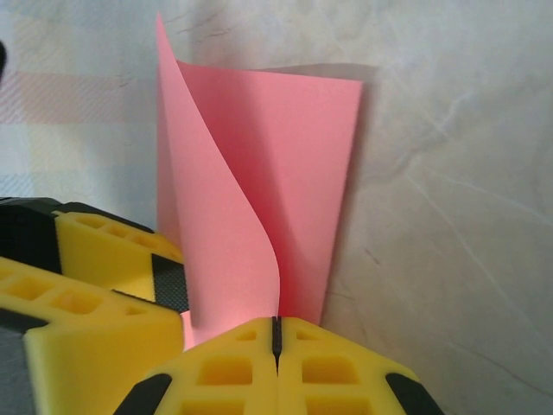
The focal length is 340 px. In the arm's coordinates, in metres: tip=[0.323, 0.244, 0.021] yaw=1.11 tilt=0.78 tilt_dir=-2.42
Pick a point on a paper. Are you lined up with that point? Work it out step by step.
Paper: at (315, 156)
Spot straight below the gripper: (299, 323)
Error right in the picture ≈ 0.006 m
Error up in the picture ≈ 0.049 m
Picture right, in the arm's axes = (cos(yaw), sin(yaw)) = (cos(1.11), sin(1.11)) = (0.445, 0.896)
Picture up, in the arm's axes = (-sin(yaw), cos(yaw)) = (-0.896, 0.445)
Move = error right × picture right + error up × picture up = 0.006 × (0.445, 0.896) + 0.049 × (-0.896, 0.445) = (-0.041, 0.027) m
New position = tip + move = (0.323, 0.244) + (-0.041, 0.027) = (0.282, 0.271) m
Distance to move = √((-0.041)² + 0.027²) = 0.049 m
Lined up (within 0.02 m)? 0.049 ≥ 0.02, so no
